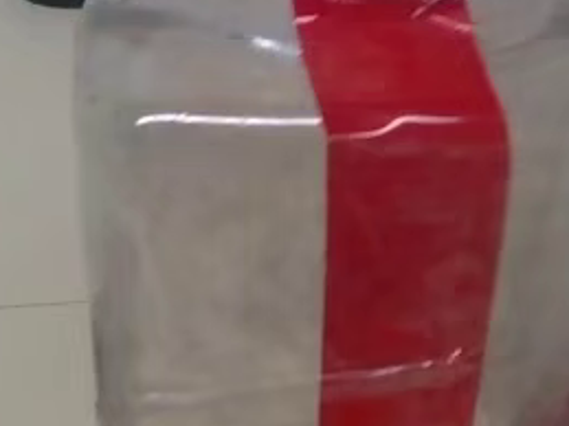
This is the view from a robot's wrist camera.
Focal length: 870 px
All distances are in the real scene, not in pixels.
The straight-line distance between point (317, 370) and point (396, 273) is 0.010 m.
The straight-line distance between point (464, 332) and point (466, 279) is 0.005 m.
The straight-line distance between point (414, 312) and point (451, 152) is 0.012 m.
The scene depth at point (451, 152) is 0.063 m.
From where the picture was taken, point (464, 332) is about 0.067 m away.
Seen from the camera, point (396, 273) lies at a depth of 0.065 m.
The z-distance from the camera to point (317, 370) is 0.066 m.
